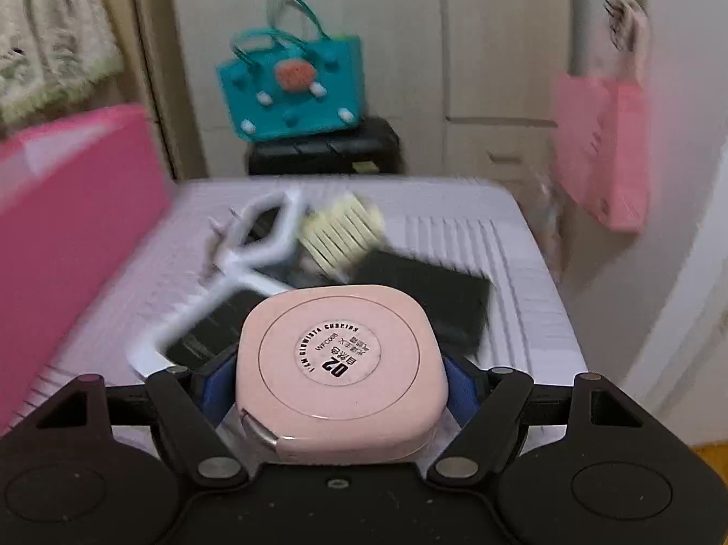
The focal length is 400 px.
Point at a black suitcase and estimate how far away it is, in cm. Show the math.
Position in the image: (370, 146)
Edges: (250, 147), (399, 145)
Size in pixels = sqrt((399 - 250)^2 + (147 - 145)^2) = 149 px
True size ≈ 34.2 cm
Distance = focal length * true size / size in pixels = 400 * 34.2 / 149 = 91.8 cm
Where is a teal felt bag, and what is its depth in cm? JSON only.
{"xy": [286, 88], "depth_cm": 79.6}
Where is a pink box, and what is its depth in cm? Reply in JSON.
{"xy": [22, 239], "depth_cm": 19.8}
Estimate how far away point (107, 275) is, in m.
0.292
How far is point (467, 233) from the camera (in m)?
0.302
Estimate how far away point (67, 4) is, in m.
0.788
